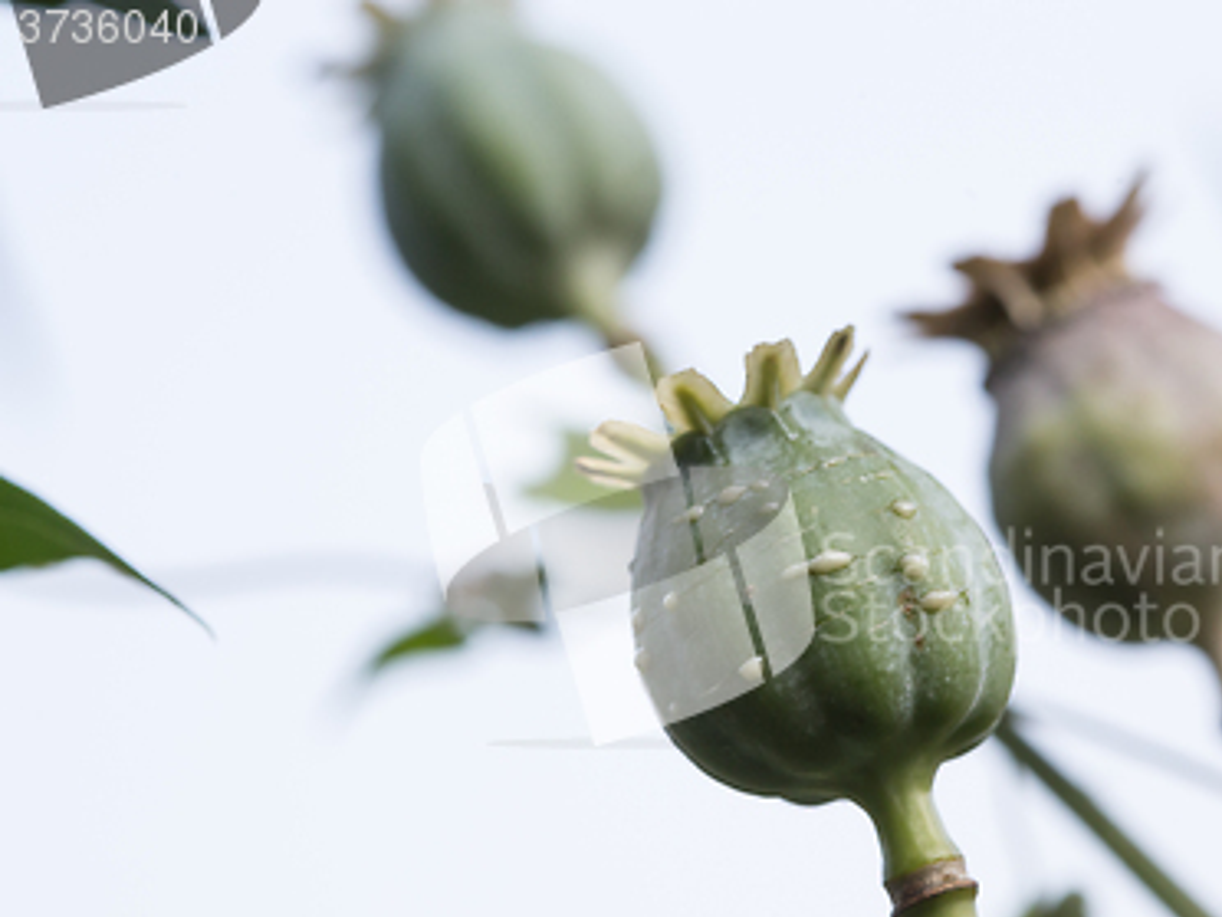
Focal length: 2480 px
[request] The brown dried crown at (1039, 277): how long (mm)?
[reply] 29 mm, roughly.
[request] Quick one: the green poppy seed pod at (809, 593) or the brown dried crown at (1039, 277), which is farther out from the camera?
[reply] Farther: the brown dried crown
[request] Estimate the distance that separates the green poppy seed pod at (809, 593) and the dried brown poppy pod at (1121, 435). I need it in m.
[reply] 0.076 m
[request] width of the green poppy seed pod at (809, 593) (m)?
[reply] I'd say 0.039 m.
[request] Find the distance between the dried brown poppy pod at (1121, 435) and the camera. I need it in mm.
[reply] It's roughly 267 mm from the lens.
